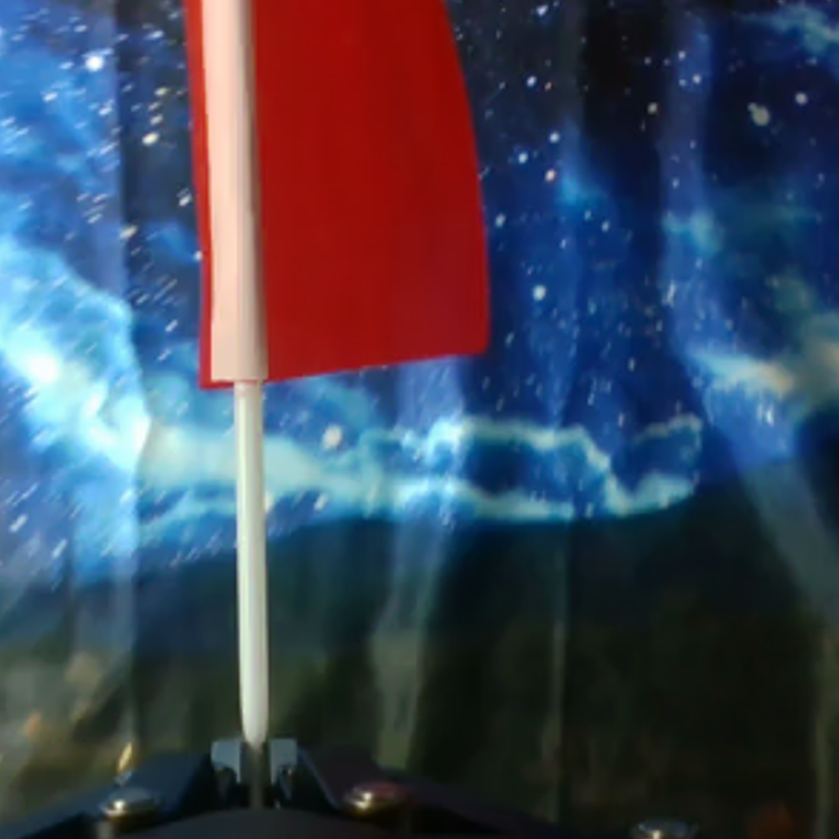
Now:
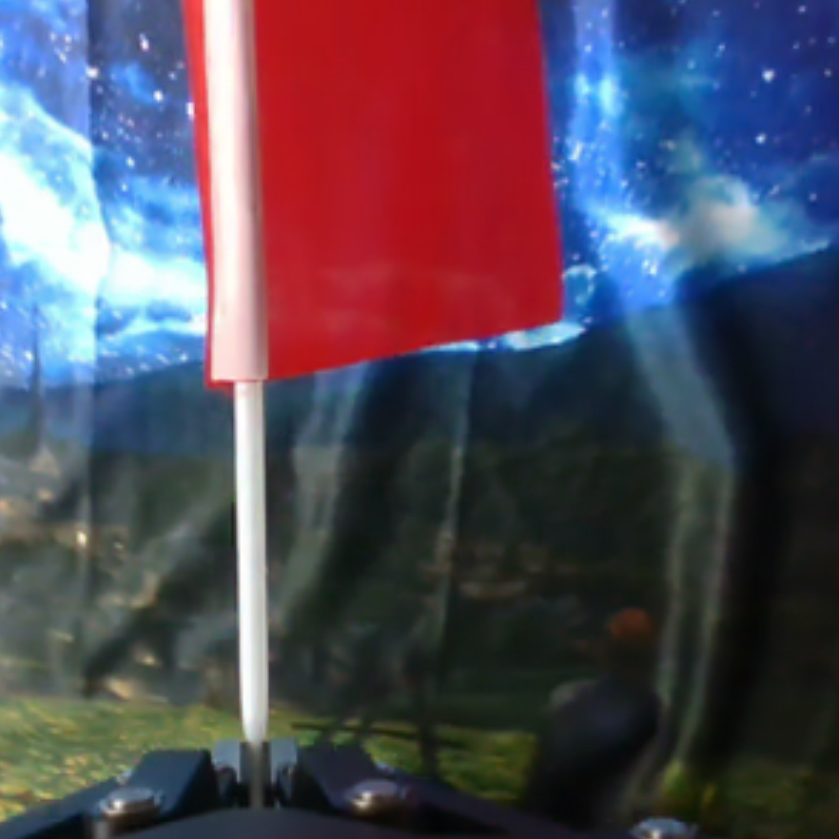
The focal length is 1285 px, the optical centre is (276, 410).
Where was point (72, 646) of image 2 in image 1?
out of view
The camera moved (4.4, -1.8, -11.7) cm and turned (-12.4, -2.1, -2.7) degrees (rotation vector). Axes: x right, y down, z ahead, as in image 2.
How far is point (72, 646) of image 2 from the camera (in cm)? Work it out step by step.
Same point in image 1: out of view, so can't triangulate
Depth by eye ≈ 75.4 cm
